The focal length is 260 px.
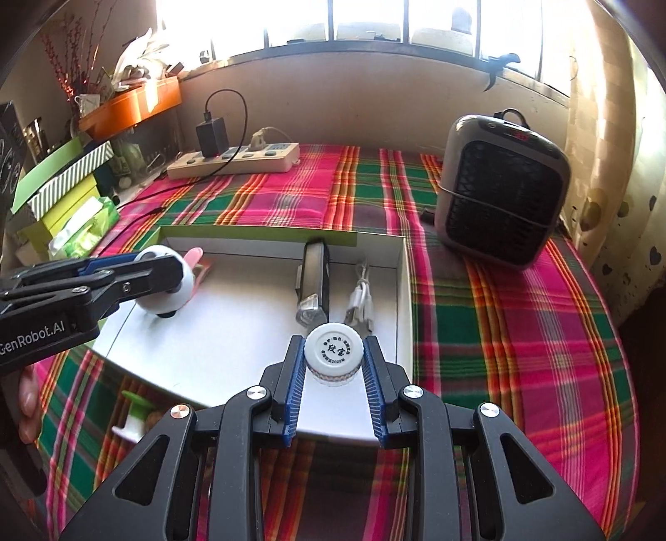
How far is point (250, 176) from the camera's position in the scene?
0.358 metres

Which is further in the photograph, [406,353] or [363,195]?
[363,195]

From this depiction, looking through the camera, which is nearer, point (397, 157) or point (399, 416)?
point (399, 416)

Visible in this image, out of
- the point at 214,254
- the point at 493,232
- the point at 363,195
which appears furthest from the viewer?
the point at 363,195

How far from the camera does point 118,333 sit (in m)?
0.172

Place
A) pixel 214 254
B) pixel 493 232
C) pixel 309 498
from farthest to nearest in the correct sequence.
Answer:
pixel 214 254 > pixel 493 232 > pixel 309 498

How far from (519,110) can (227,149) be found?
1.871 feet

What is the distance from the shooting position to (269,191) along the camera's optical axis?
318 millimetres

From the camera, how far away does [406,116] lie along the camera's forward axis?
1.319ft

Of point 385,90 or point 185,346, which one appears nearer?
point 185,346

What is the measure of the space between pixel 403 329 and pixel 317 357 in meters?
0.070

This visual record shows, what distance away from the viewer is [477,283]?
0.204m

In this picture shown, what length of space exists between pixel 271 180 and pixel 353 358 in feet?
1.018

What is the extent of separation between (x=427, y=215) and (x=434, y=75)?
317mm

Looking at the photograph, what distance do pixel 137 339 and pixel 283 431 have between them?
0.183 metres

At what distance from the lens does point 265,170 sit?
1.197ft

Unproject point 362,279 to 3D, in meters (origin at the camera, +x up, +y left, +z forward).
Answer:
(0.000, -0.023, 0.190)

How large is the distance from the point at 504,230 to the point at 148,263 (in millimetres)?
257

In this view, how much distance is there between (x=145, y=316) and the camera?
186 millimetres

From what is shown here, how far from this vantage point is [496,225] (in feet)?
0.607

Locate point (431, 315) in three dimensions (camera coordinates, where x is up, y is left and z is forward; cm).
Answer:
(-2.8, -7.8, 18.6)

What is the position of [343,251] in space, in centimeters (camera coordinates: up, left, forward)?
(2.3, -1.0, 21.1)

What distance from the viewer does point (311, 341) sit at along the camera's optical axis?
11.2 centimetres
